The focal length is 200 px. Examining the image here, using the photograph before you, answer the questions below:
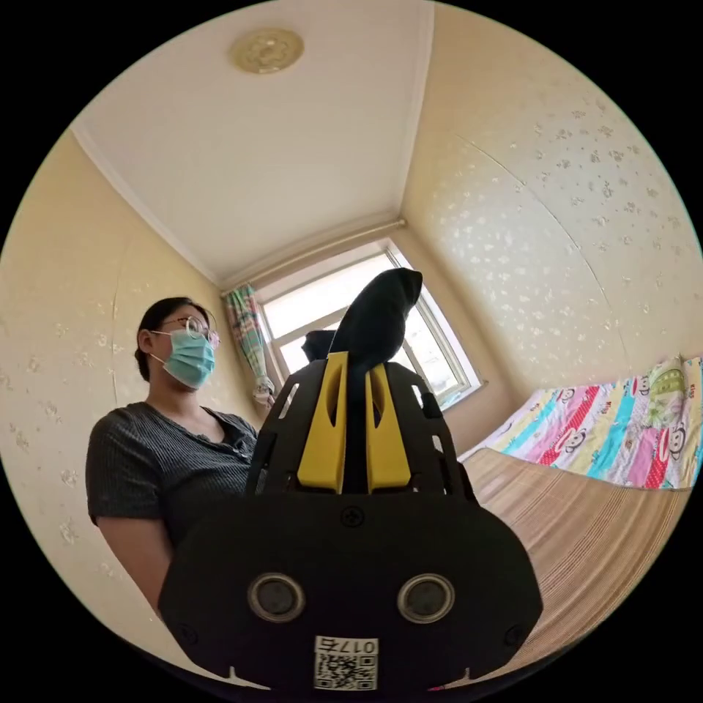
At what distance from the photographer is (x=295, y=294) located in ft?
7.995

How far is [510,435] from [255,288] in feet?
9.412

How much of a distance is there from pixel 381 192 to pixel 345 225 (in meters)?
0.603

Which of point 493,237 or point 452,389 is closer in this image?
point 493,237

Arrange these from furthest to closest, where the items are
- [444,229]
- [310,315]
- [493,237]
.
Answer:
[310,315]
[444,229]
[493,237]

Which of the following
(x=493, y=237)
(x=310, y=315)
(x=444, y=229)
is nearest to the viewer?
(x=493, y=237)

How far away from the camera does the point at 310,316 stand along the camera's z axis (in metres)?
2.338

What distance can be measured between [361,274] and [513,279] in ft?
5.606

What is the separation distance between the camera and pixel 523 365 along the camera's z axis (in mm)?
1457

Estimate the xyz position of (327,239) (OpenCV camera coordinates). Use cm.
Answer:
(-29.2, -145.6, 227.2)

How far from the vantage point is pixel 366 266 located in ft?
8.043

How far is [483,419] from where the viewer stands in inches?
66.85

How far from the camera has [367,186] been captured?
1751 mm

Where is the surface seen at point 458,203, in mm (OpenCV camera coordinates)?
(920, -1320, 1316)

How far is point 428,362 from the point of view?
207.7 cm

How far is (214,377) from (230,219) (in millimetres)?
1541

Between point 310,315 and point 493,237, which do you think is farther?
point 310,315

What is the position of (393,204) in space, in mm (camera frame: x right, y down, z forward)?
(517, -1879, 2070)

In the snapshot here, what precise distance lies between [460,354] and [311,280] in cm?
193.6

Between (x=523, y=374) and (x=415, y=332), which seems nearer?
(x=523, y=374)

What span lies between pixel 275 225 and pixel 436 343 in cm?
219.9

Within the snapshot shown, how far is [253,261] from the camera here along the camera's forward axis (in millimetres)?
2199

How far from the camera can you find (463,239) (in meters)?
1.520
